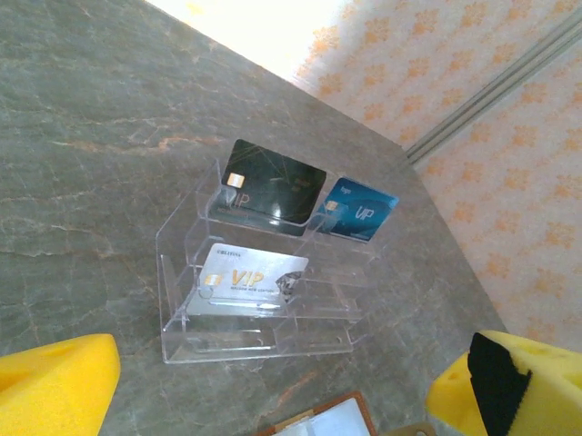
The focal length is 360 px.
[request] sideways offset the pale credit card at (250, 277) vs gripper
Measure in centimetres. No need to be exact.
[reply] Left: 3cm
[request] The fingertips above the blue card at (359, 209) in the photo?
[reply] No
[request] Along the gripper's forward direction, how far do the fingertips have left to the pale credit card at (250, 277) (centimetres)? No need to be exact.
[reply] 14cm
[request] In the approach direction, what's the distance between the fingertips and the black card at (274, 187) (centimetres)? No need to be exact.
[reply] 17cm
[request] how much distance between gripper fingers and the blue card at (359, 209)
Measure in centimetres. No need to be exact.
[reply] 24cm
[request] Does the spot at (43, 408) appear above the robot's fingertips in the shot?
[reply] No
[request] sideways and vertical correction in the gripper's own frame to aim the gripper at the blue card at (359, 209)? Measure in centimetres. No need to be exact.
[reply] Right: 6cm, then down: 6cm
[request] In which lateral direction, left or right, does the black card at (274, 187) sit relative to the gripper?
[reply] Left
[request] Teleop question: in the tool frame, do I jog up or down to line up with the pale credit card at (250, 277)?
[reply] Down
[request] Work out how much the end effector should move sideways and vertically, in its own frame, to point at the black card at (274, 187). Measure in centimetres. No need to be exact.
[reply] Left: 1cm, then down: 2cm
